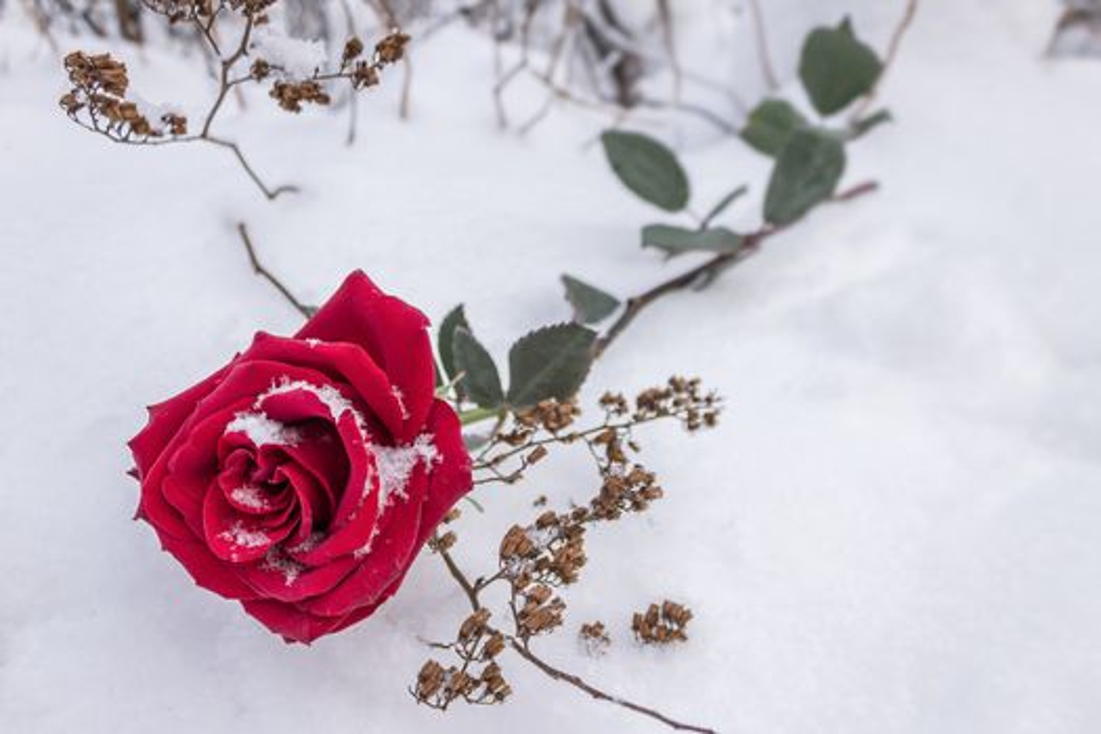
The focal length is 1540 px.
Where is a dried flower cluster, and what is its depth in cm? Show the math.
Pixel: (112, 101)
Endpoints: (66, 68), (183, 135)
Apparent size = sqrt((183 - 66)^2 + (135 - 68)^2) = 135 px
Physical size: about 3.9 cm
Depth = focal length * physical size / apparent size = 1540 * 3.9 / 135 = 44.5 cm
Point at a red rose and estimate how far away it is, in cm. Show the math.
Pixel: (307, 466)
Endpoints: (206, 588), (424, 319)
Apparent size = sqrt((424 - 206)^2 + (588 - 319)^2) = 346 px
Physical size: about 8.5 cm
Depth = focal length * physical size / apparent size = 1540 * 8.5 / 346 = 37.8 cm
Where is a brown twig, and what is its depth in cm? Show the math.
Pixel: (707, 271)
Endpoints: (594, 344), (873, 181)
Apparent size = sqrt((873 - 594)^2 + (344 - 181)^2) = 323 px
Physical size: about 12.5 cm
Depth = focal length * physical size / apparent size = 1540 * 12.5 / 323 = 59.6 cm
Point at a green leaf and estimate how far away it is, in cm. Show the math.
Pixel: (688, 240)
Endpoints: (642, 238), (741, 242)
Apparent size = sqrt((741 - 642)^2 + (242 - 238)^2) = 99 px
Physical size: about 3.7 cm
Depth = focal length * physical size / apparent size = 1540 * 3.7 / 99 = 57.6 cm
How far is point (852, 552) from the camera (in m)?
0.483
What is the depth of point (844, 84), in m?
0.647
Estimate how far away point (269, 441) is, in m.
0.376
